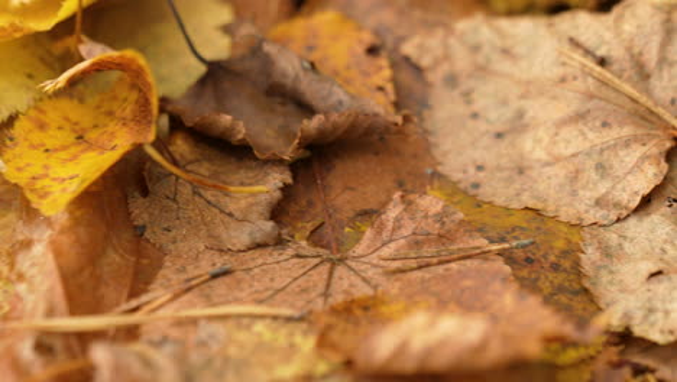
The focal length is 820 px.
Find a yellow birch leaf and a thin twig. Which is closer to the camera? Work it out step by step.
Yellow birch leaf: at (342, 54), depth ≈ 16.1 cm
Thin twig: at (456, 256), depth ≈ 11.9 cm
Depths: 11.9 < 16.1
Answer: thin twig
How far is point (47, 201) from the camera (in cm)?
11.3
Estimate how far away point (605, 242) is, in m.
0.126
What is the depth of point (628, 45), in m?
0.146
